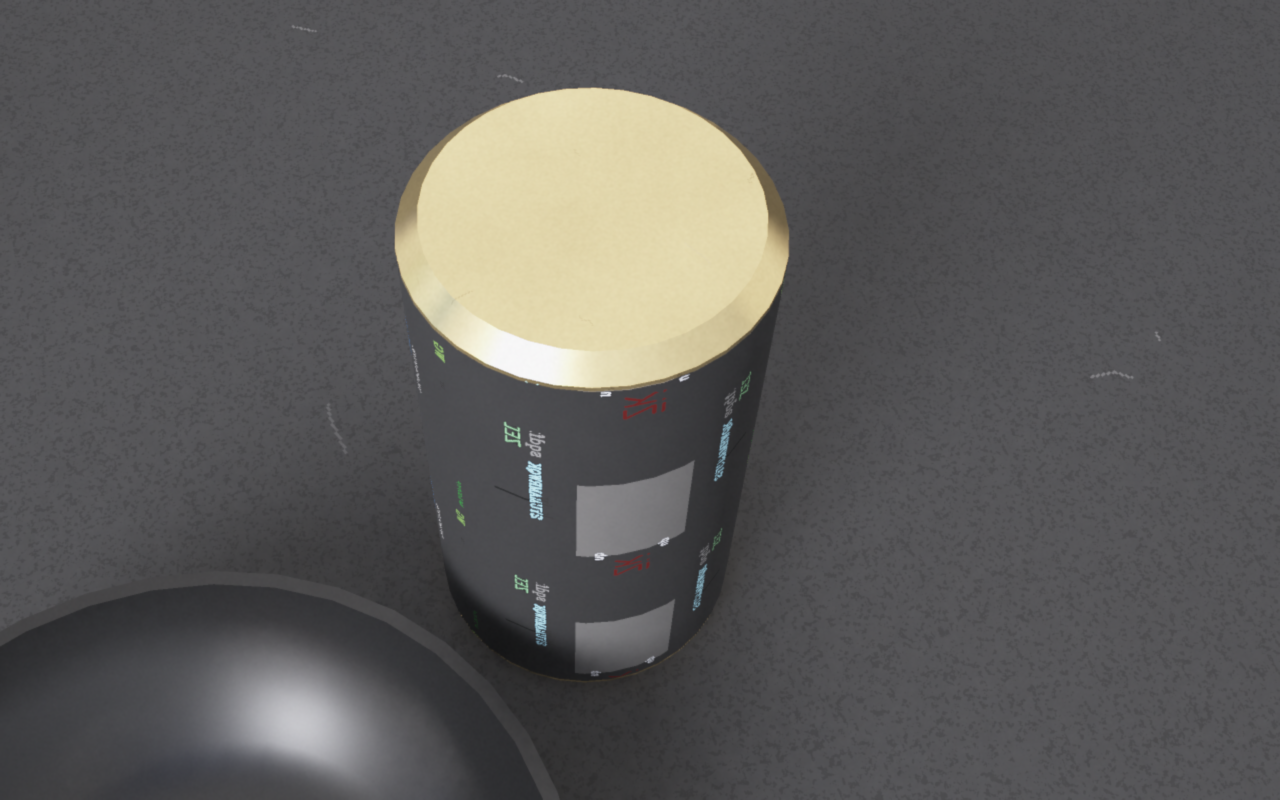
The can near 589,368 is at a depth of 0.214m.
The surface at 250,792 sits 0.291m from the camera.
The Euclidean distance from the can near 589,368 to the surface at 463,176 measures 0.044m.
Looking through the camera, the surface at 600,206 is about 0.230m away.
